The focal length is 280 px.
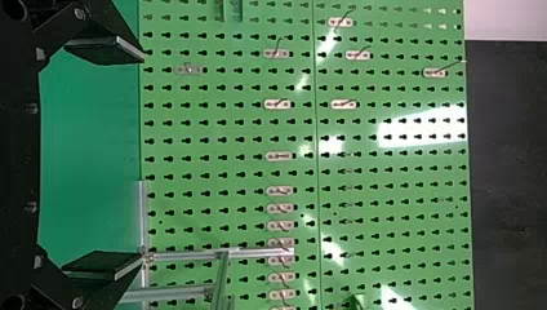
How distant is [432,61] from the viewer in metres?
0.874

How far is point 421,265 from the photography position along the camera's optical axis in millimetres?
862

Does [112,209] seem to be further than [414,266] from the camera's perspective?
No

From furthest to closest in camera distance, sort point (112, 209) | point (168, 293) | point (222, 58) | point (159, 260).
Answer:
point (222, 58)
point (159, 260)
point (112, 209)
point (168, 293)

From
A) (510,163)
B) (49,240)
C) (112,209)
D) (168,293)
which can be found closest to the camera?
(49,240)

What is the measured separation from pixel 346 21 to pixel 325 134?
35.4cm

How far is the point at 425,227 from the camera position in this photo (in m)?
0.859

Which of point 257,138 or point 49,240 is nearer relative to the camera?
point 49,240

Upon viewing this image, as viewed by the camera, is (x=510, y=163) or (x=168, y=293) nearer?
(x=168, y=293)

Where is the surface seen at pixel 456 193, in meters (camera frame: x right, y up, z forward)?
(0.580, -0.114, 0.874)

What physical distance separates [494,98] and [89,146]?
122.2 centimetres

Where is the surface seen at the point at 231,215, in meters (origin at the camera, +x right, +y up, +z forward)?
(-0.117, -0.165, 0.790)

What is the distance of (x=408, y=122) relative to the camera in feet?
2.816

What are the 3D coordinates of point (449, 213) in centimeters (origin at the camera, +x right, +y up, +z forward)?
(55.9, -17.9, 87.2)

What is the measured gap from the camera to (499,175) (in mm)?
973

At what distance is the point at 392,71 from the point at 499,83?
1.464 feet

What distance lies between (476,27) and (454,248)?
2.628ft

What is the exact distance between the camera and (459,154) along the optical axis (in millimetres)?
878

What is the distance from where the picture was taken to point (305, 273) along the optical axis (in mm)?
812

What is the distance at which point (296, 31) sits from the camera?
2.700 ft

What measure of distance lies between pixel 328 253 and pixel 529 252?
77.8 cm

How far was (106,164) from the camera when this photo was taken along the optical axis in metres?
0.564

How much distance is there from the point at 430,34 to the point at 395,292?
2.667ft
